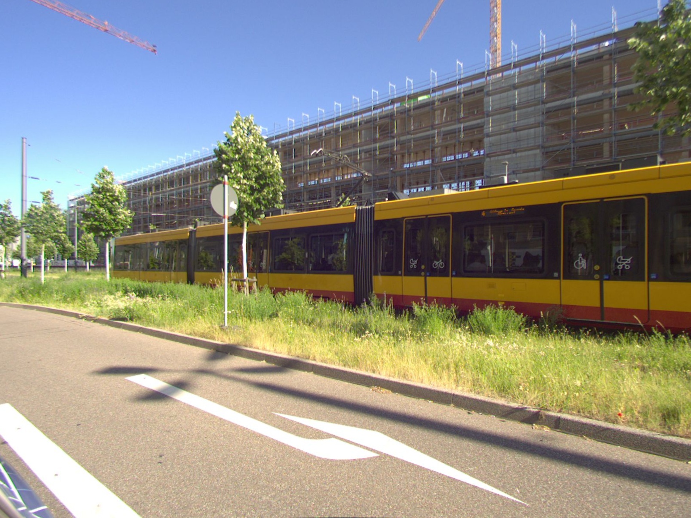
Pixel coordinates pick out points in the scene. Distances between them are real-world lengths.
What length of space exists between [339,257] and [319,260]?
1422 mm

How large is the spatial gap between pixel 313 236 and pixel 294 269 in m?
1.49

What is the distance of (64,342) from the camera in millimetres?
8195

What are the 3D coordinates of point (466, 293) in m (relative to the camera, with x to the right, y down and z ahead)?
(2.96, 0.81, 10.56)

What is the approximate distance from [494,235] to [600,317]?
3.16m

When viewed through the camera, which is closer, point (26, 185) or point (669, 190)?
point (669, 190)

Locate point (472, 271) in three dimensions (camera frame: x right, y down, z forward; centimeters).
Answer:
(313, 30, 1064)

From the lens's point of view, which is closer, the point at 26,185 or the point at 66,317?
the point at 66,317

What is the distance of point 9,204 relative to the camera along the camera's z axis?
32.0 metres

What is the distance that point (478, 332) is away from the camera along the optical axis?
948cm

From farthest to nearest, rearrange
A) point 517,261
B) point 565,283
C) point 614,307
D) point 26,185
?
point 26,185
point 517,261
point 565,283
point 614,307

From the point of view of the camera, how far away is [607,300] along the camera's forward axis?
843 cm

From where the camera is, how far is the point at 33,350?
7458mm

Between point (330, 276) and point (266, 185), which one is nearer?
point (266, 185)

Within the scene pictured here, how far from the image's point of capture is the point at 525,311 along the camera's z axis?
376 inches

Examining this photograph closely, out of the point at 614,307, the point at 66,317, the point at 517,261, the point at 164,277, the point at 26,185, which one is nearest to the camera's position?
the point at 614,307

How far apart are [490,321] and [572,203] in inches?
115

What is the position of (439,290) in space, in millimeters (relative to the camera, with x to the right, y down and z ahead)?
(2424, 780, 11040)

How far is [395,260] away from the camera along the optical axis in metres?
13.1

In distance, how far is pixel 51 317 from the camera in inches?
472

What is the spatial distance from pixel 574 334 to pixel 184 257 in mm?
17783

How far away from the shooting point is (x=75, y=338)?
8.62m

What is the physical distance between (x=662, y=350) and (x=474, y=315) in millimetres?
3832
